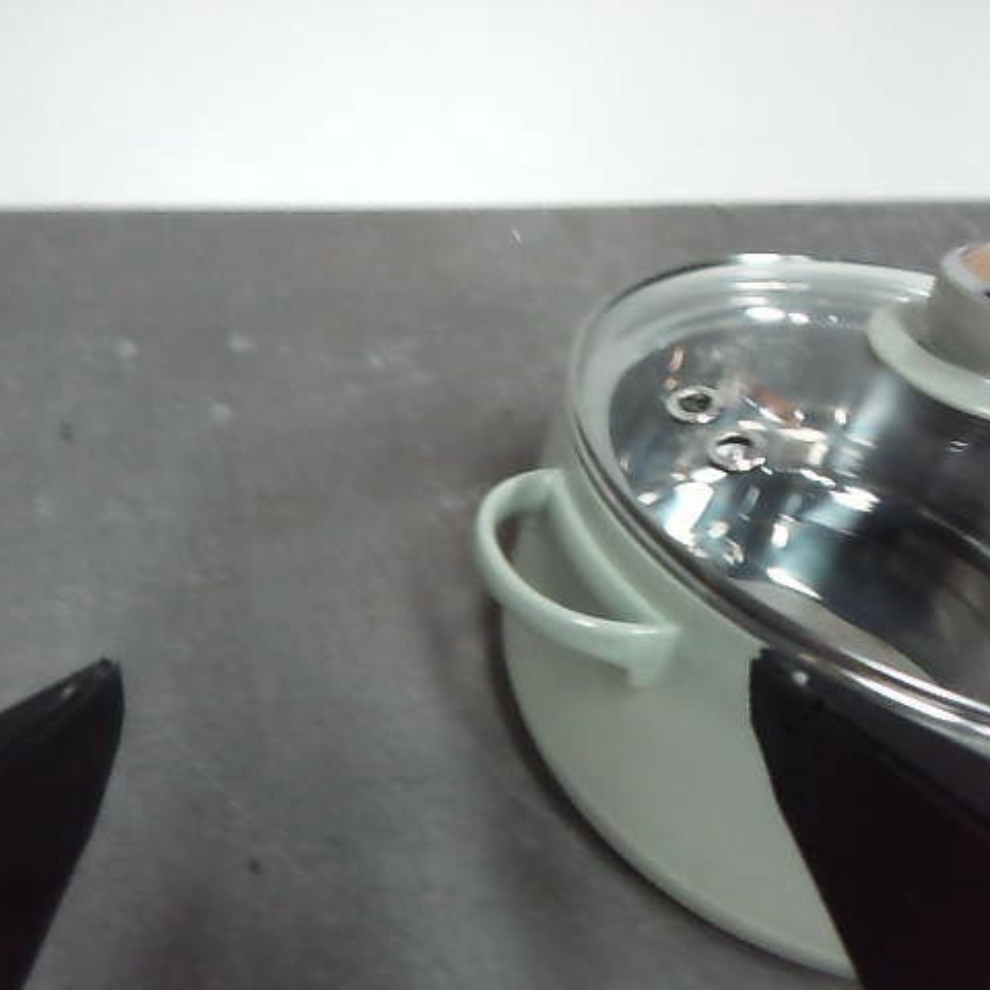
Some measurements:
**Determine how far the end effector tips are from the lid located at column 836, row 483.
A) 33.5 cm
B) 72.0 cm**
A

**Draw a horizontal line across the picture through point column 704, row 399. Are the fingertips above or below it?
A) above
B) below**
B

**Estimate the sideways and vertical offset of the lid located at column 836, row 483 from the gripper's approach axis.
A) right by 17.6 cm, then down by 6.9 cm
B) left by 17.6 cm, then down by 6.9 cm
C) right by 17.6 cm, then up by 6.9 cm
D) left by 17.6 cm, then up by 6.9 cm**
A

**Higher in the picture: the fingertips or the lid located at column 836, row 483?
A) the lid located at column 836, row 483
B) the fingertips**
A

